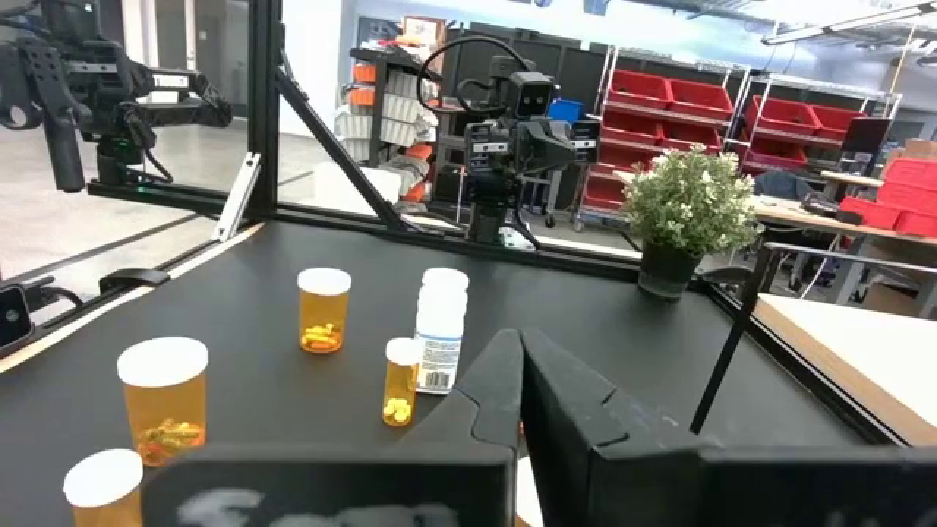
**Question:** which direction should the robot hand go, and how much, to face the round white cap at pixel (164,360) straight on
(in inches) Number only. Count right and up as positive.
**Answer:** -8, -4

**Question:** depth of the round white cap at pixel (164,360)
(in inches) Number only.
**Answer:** 11

